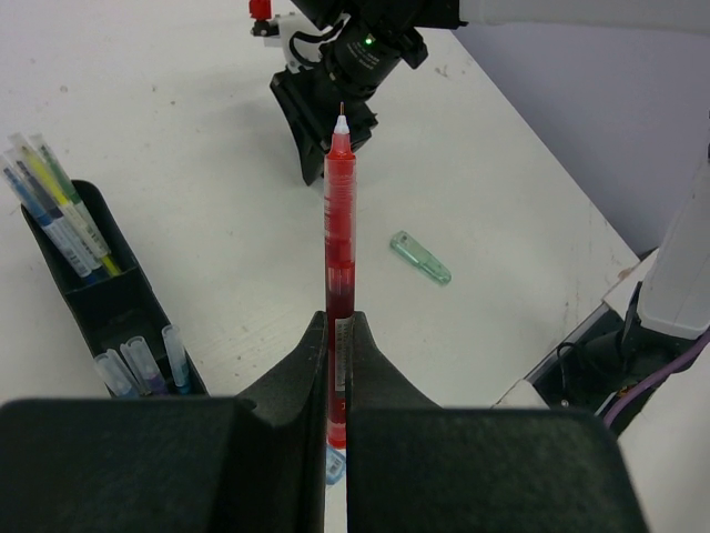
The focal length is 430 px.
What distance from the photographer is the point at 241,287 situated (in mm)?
438

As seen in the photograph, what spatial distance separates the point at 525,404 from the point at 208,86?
0.540m

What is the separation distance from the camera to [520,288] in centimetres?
57.2

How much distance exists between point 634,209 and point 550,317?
0.298 metres

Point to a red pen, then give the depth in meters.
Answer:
[338, 222], 0.131 meters

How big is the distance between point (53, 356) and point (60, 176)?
152 millimetres

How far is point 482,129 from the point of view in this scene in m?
0.691

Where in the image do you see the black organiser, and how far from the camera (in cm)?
(83, 294), 30.0 cm

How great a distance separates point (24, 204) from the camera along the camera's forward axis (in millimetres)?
301

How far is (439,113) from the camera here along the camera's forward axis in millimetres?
670

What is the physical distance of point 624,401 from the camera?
0.518 m

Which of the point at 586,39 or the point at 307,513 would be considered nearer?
the point at 307,513

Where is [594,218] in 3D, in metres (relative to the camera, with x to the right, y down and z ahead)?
(0.377, -0.083, 0.696)

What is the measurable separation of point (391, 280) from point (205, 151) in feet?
0.848

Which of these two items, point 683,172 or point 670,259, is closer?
point 670,259

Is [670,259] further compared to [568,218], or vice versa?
[568,218]

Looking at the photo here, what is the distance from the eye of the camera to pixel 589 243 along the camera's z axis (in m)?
0.664

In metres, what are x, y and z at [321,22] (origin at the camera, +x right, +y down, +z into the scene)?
(-0.034, -0.208, 0.362)

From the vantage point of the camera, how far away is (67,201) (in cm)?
31.4
